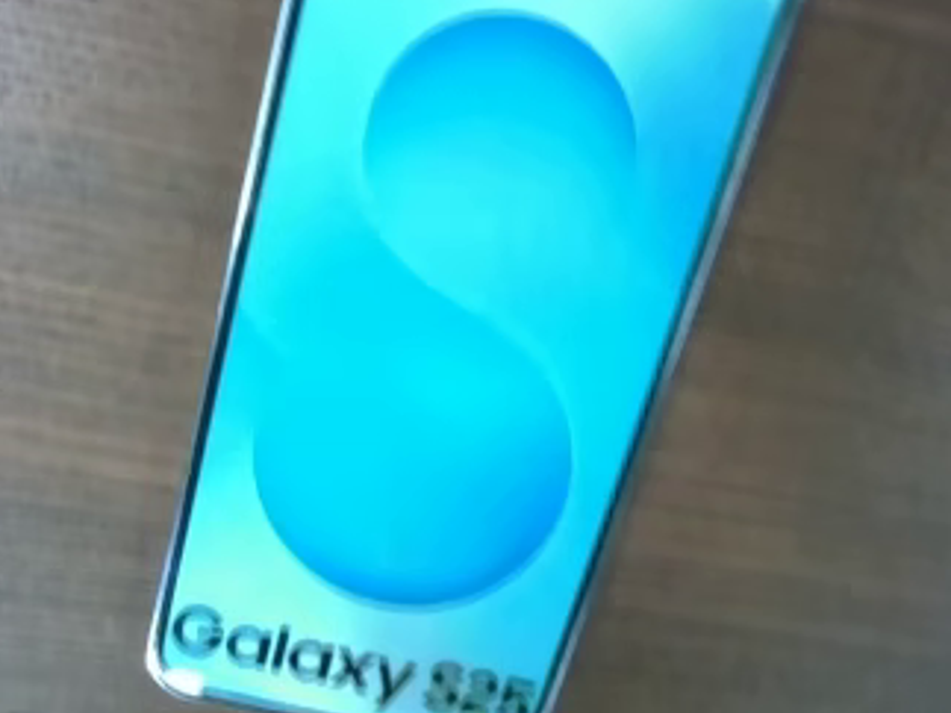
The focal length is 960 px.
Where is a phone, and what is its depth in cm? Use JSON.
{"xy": [528, 51], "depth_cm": 14.2}
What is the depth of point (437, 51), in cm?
14.2
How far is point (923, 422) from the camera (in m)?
0.17
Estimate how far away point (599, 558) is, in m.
0.17
